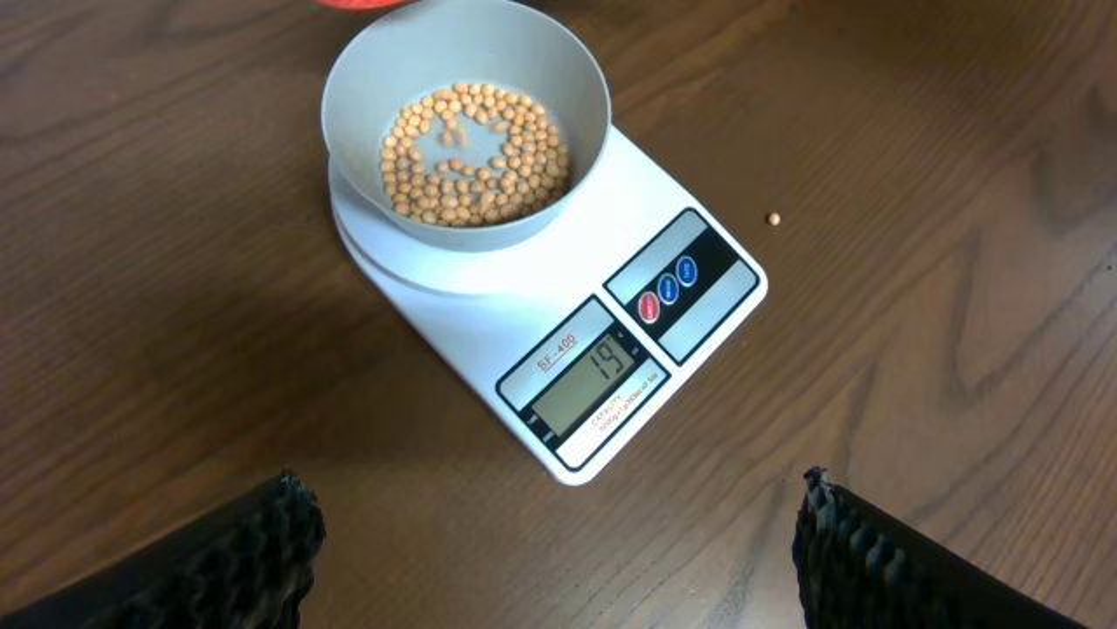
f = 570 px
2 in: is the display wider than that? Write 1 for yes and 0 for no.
0

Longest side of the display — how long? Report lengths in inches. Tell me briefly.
The estimated length of the display is 2.0 in.

